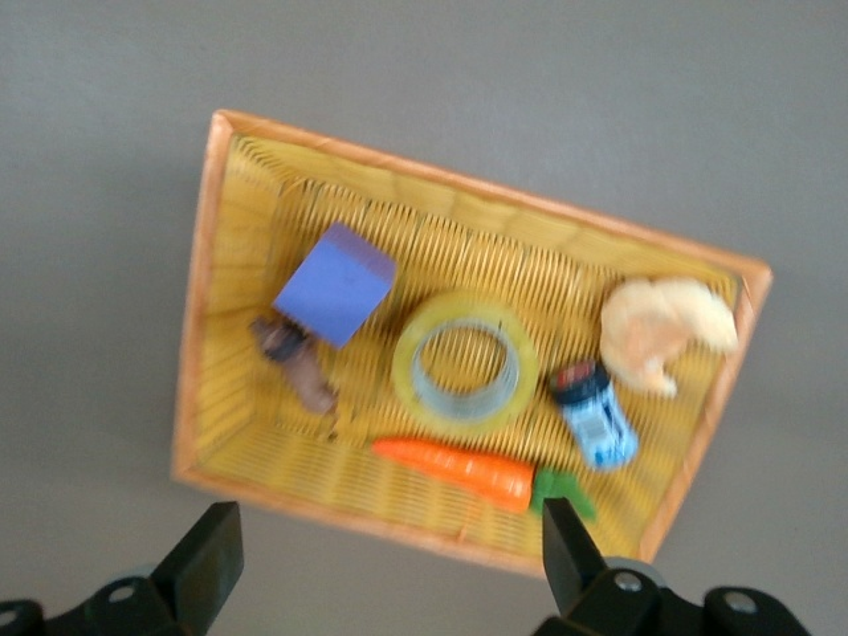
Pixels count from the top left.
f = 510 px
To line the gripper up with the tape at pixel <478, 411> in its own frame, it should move 2.1 inches to the right and 1.6 inches down.
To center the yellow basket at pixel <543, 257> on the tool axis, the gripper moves 4.2 inches to the right and 3.2 inches up.
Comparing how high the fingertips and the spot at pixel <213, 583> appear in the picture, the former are higher.
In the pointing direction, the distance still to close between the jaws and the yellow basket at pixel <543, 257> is 10.0 inches.
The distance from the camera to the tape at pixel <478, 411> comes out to 16.1 inches.
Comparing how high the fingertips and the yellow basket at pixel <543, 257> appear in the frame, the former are lower.
